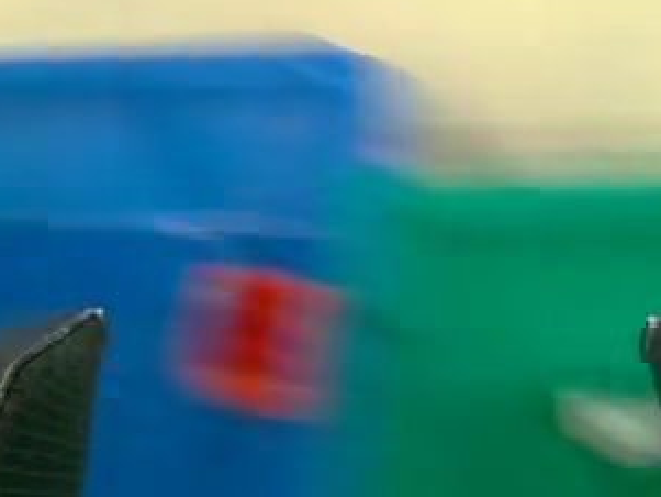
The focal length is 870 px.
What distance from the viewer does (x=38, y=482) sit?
0.074 m

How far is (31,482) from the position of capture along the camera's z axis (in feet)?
0.237

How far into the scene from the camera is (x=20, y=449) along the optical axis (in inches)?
2.76

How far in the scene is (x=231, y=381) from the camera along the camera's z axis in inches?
8.46

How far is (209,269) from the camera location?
0.779 feet
